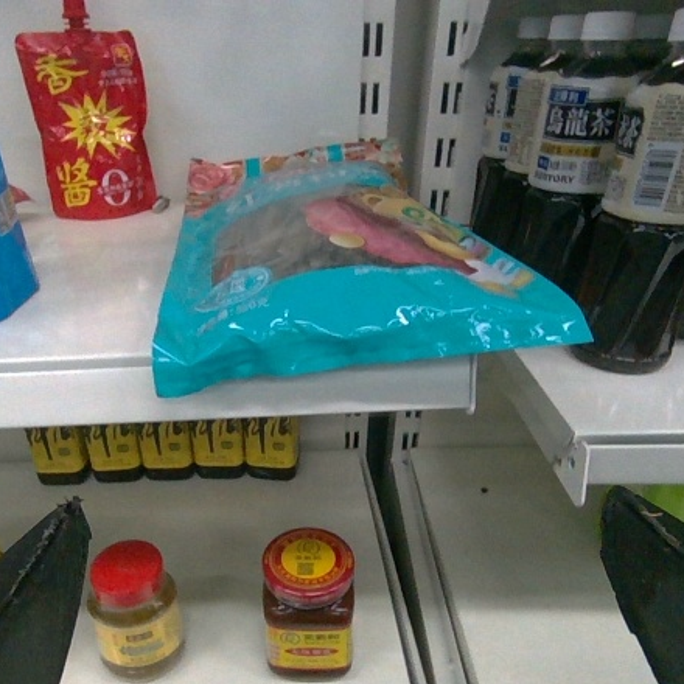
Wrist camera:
What does the red-lidded sauce jar at (307, 563) measure lengthwise?
1) 55 mm
2) 117 mm
3) 533 mm
4) 249 mm
Answer: 2) 117 mm
How wide is the red-lidded sauce jar at (307, 563), so I know how far to open the claw?
1) 68 mm
2) 148 mm
Answer: 1) 68 mm
Checking: how far is the red-lidded sauce jar at (307, 563) from my camera right now?
1) 471 mm
2) 661 mm
3) 927 mm
Answer: 1) 471 mm
Which of the bottle at (680, 120) and the red pouch at (81, 73) is the camera farther from?
1) the red pouch
2) the bottle
Answer: 1) the red pouch
